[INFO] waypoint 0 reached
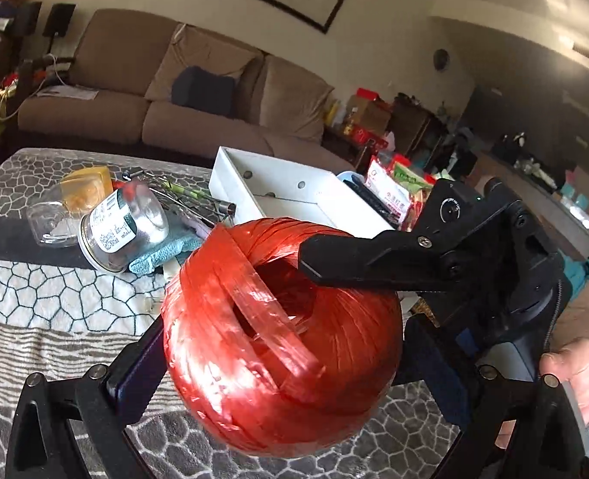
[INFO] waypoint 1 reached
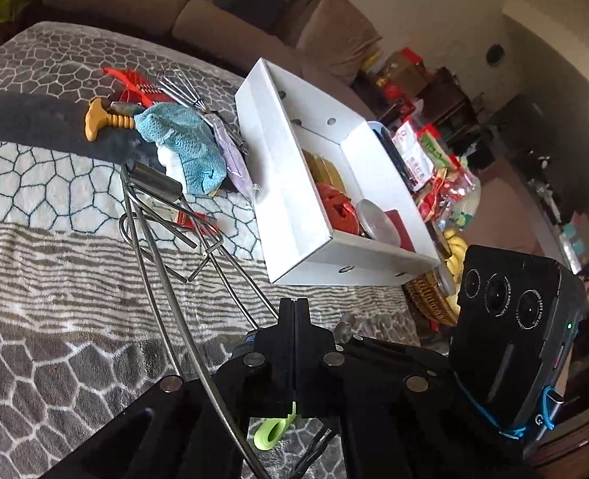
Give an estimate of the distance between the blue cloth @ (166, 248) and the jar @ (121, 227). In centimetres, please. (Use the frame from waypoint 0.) 6.1cm
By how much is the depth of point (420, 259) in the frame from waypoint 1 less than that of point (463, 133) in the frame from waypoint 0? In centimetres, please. 217.8cm
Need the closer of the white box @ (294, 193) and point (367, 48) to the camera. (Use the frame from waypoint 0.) the white box @ (294, 193)
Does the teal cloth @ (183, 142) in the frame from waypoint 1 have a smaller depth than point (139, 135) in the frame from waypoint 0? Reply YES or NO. YES
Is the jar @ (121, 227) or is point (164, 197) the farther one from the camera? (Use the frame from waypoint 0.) point (164, 197)
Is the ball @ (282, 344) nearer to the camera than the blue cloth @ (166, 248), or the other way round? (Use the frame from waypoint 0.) the ball
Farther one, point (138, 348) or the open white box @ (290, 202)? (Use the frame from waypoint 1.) the open white box @ (290, 202)
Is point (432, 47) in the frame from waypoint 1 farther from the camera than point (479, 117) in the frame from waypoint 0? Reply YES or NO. NO
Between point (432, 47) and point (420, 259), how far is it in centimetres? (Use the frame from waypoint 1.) 246.7cm
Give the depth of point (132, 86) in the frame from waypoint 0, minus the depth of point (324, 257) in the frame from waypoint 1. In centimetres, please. 80.0cm
